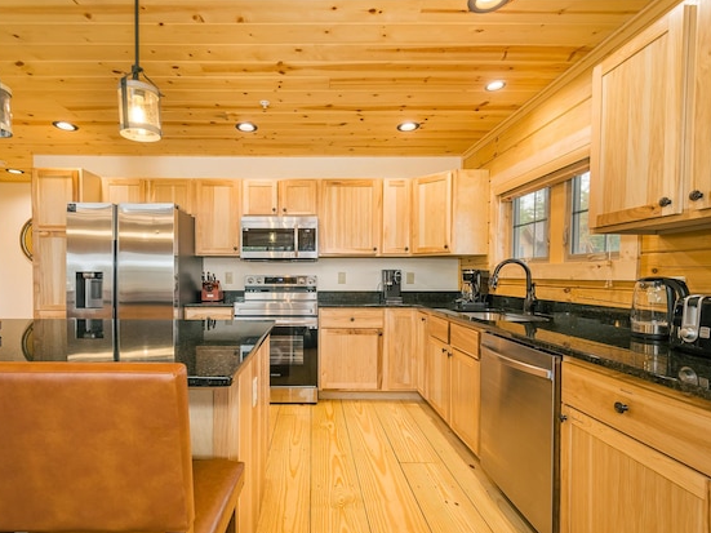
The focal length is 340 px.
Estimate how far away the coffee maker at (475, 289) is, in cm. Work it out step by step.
Opposite edges: (472, 268), (472, 310)
True size ≈ 35.7 cm
Apparent size = 310 − 268 = 42 px
Depth = focal length × true size ÷ apparent size = 340 × 35.7 ÷ 42 = 289.0 cm
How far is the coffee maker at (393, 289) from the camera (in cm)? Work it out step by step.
Opposite edges: (391, 269), (392, 304)
True size ≈ 36.1 cm
Apparent size = √((392 − 391)² + (304 − 269)²) = 35 px
Depth = focal length × true size ÷ apparent size = 340 × 36.1 ÷ 35 = 350.7 cm
